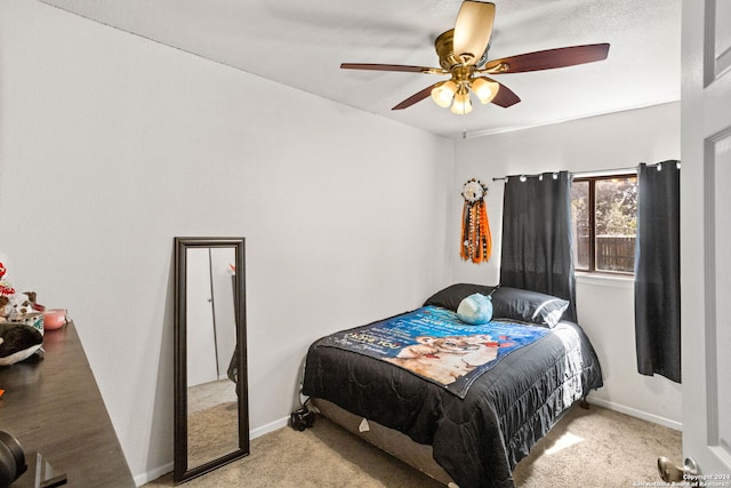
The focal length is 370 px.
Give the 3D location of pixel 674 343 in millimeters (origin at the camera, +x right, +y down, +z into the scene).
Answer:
(2338, 752, 2795)

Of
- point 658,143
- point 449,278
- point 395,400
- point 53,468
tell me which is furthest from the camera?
point 449,278

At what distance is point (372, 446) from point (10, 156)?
2598 millimetres

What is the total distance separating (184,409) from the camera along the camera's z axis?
2.20 metres

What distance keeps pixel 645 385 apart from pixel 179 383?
3483 mm

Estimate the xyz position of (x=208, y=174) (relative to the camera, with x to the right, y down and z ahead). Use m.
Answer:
(-1.00, -0.44, 2.36)

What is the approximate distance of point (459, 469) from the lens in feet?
5.97

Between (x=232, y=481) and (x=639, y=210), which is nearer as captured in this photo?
(x=232, y=481)

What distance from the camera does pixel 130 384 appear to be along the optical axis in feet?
6.84

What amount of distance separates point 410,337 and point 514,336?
0.78 metres

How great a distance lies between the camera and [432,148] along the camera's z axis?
160 inches

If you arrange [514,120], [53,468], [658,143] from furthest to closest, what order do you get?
1. [514,120]
2. [658,143]
3. [53,468]

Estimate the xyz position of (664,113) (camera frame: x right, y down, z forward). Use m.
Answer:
(2.34, -1.02, 2.90)

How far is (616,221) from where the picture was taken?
10.7 ft

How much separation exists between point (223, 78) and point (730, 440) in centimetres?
276

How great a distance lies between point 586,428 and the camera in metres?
2.81

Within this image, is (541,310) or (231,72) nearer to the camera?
(231,72)

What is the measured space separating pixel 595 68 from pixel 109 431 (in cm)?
297

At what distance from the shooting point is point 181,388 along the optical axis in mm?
2195

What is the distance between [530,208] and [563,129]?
0.77 meters

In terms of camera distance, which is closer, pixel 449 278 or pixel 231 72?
pixel 231 72

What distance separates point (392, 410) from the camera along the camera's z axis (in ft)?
7.12

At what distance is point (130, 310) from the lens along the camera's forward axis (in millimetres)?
2080
